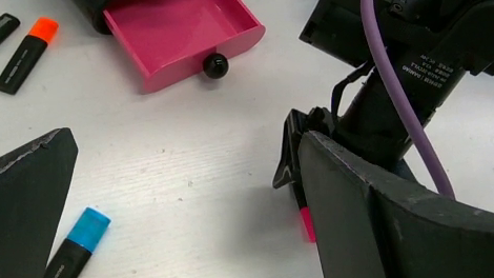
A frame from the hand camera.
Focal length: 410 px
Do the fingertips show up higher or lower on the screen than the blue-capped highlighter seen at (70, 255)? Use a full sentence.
The fingertips are higher in the picture.
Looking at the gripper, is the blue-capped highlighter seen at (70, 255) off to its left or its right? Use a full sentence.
With respect to the fingers, the blue-capped highlighter seen at (70, 255) is located on the left.
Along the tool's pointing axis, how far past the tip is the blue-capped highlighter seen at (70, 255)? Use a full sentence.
The axial distance from the jaws to the blue-capped highlighter seen at (70, 255) is 1.2 inches.
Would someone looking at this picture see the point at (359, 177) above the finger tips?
No.
